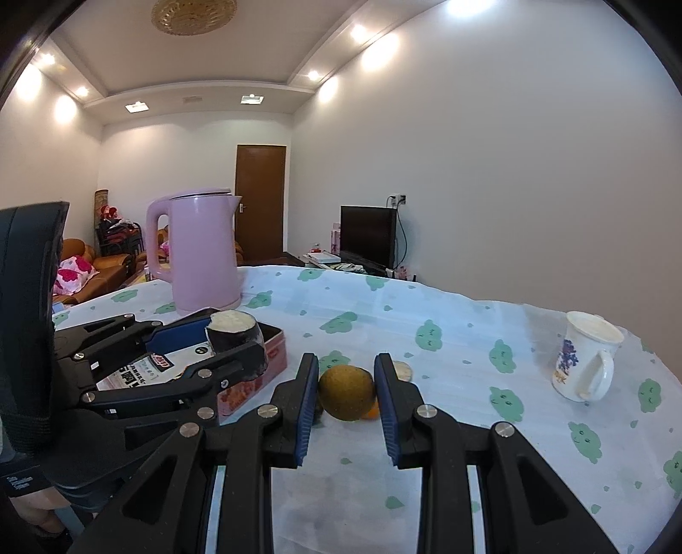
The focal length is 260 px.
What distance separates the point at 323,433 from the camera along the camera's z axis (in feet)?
0.695

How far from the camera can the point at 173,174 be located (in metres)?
3.242

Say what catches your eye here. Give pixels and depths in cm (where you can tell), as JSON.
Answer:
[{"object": "box", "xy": [252, 384]}, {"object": "brownish-yellow round fruit", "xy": [346, 394], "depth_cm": 10.7}]

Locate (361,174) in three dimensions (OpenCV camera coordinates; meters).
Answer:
(0.155, -1.118, 2.266)

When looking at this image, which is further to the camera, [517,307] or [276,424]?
[517,307]

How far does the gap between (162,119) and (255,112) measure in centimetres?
168.2

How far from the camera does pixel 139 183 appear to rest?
297.6 centimetres

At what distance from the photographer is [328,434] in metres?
0.211

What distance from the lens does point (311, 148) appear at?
10.569 feet

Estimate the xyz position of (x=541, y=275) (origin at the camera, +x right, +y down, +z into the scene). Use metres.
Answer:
(0.960, -0.087, 1.012)

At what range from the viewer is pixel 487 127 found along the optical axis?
110.2 cm

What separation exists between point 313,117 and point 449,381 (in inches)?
154.11

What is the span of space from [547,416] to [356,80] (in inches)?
120.53

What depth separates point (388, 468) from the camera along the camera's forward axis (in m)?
0.175

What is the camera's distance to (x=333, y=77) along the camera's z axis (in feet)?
8.243

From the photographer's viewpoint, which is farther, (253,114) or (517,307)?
(253,114)

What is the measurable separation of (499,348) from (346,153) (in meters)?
2.611

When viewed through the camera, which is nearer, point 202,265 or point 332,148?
point 202,265
